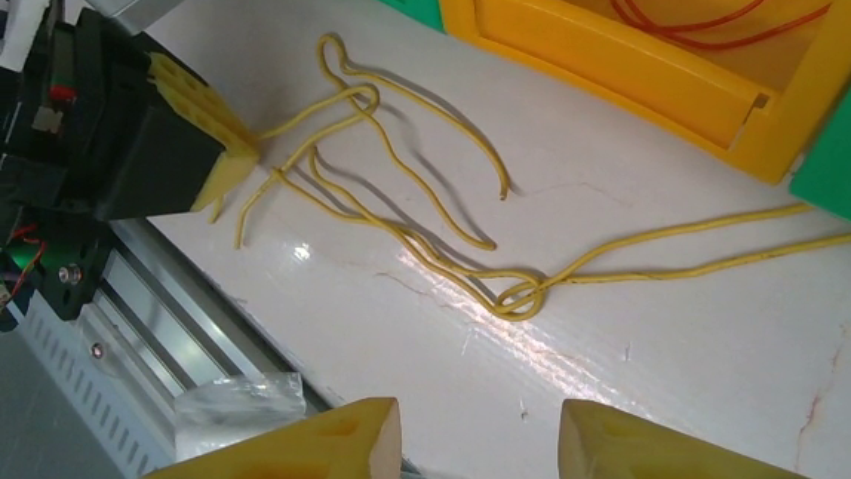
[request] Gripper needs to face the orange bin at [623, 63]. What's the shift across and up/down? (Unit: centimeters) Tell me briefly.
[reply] About 4.1 centimeters right and 3.7 centimeters up.
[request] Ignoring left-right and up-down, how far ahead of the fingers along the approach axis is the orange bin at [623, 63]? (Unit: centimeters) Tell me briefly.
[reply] About 10.1 centimeters along the axis.
